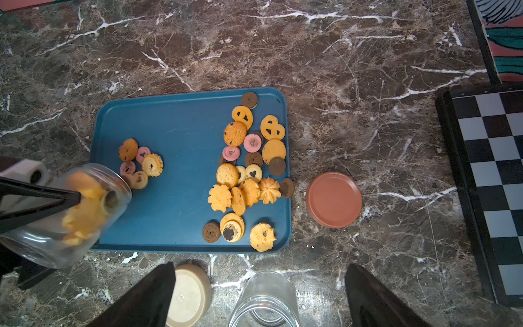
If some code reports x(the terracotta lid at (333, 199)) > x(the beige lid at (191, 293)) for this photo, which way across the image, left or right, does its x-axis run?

right

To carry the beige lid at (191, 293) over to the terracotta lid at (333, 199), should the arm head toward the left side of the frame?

no

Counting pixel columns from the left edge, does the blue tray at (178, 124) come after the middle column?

no

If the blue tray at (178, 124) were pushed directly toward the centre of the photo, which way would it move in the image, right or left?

right

